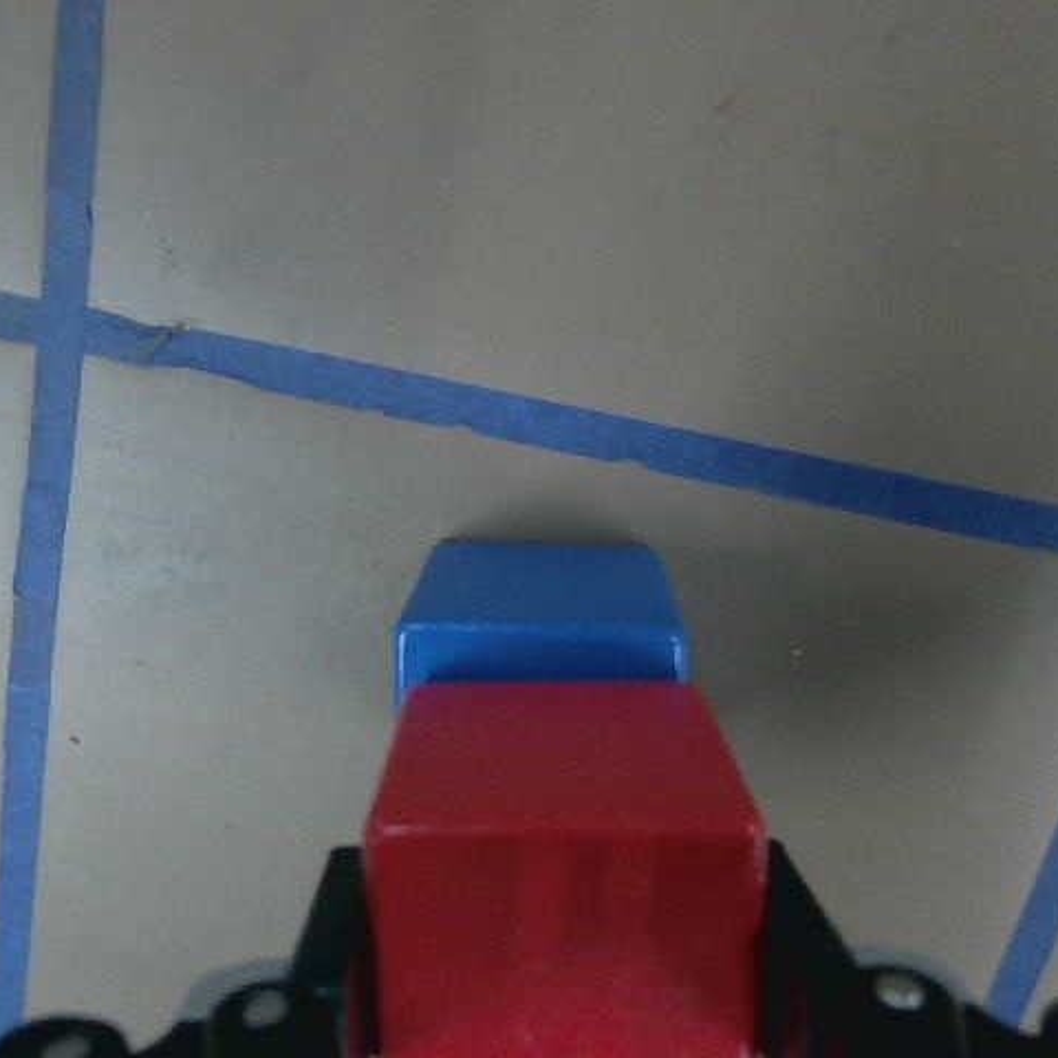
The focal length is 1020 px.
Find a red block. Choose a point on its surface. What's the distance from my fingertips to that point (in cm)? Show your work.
Where the fingertips would meet: at (553, 905), depth ≈ 16.0 cm
Red block: at (567, 832), depth ≈ 12.7 cm
Forward = object depth - fingertip depth = 12.7 - 16.0 = -3.3 cm
Right of the fingertips ≈ 0.0 cm
Down from the fingertips ≈ -2.1 cm
Distance = √(forward² + right² + down²) = √((-3.3)² + 0.0² + (-2.1)²) = 3.9 cm
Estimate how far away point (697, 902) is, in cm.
12.8
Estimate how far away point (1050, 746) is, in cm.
22.1
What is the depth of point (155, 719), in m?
0.236
